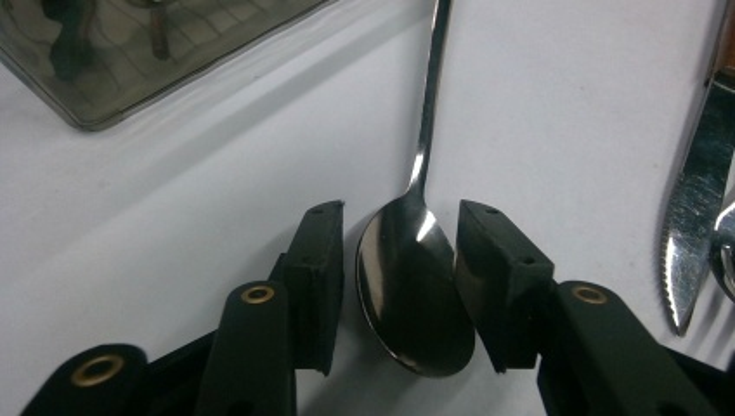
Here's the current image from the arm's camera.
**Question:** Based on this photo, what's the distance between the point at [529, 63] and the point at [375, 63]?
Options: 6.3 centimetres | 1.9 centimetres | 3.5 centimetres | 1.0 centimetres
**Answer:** 6.3 centimetres

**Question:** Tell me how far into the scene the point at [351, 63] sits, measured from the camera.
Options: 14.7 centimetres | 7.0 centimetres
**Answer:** 14.7 centimetres

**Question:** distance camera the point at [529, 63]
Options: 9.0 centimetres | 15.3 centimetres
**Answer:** 15.3 centimetres

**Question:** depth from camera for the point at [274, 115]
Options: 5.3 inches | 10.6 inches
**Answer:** 5.3 inches

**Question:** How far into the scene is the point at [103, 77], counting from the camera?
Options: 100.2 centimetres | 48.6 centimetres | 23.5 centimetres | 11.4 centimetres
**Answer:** 11.4 centimetres

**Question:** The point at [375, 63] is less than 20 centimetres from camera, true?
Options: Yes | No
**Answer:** Yes

